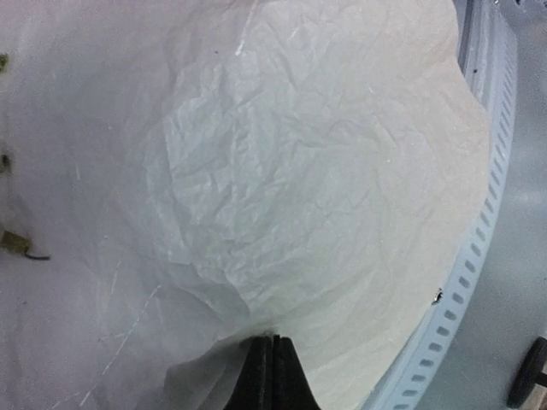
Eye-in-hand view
Q: What is the depth value of the spot at (79, 299)? (in cm) Tell me briefly.
A: About 7.2 centimeters.
Q: What is the depth value of the slotted metal rail at (474, 248)? (in cm) Tell me briefly.
A: About 15.3 centimeters.
Q: What is the depth value of the spot at (100, 313)? (in cm) Tell me briefly.
A: About 7.3 centimeters.
Q: What is the depth value of the spot at (314, 90)? (in cm) Tell me briefly.
A: About 9.7 centimeters.
Q: What is the depth value of the spot at (55, 292)? (in cm) Tell me briefly.
A: About 6.9 centimeters.
Q: What is the depth value of the spot at (193, 140)? (in cm) Tell me briefly.
A: About 7.9 centimeters.
Q: Is the spot at (379, 113) less than 6 centimeters away from where the picture was taken? Reply YES or NO.
A: NO
